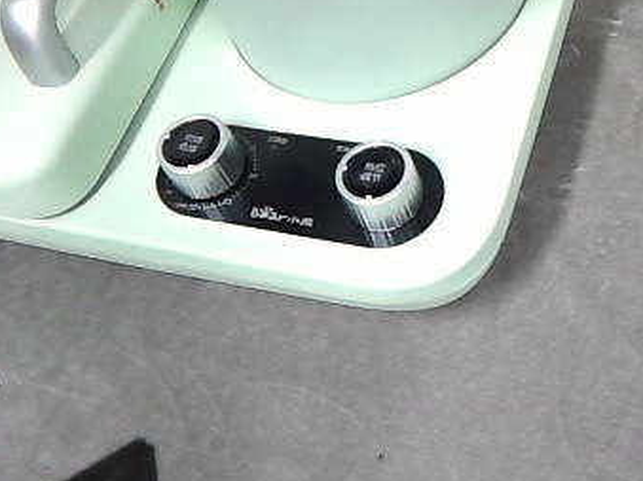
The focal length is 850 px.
(1) Estimate how far the spot at pixel column 247, row 10 lies from the spot at pixel column 533, row 368 in the physical scene.
Solution: I'd say 195mm.
(2) please estimate depth for the spot at pixel column 533, row 368
Solution: Maybe 361mm.
(3) So is the spot at pixel column 473, row 139 further from the camera than 200mm, would you say?
Solution: yes
(4) At what distance from the camera does the spot at pixel column 592, row 180 appear?
Solution: I'd say 400mm.
